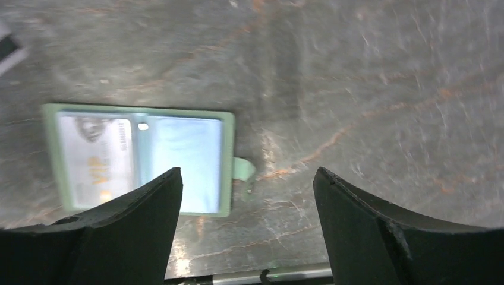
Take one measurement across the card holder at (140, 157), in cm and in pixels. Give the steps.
Actual span ~ 18.1 cm
Edges: (50, 157), (250, 163)
Apparent span = sqrt((250 - 50)**2 + (163 - 157)**2) = 200 px
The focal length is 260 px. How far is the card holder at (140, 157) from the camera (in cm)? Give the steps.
Depth = focal length * actual span / apparent span = 260 * 18.1 / 200 = 23.5 cm
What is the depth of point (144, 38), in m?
0.202
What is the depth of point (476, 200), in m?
0.266
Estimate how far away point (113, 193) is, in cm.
23.6
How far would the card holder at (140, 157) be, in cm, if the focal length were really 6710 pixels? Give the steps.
Depth = focal length * actual span / apparent span = 6710 * 18.1 / 200 = 607.3 cm
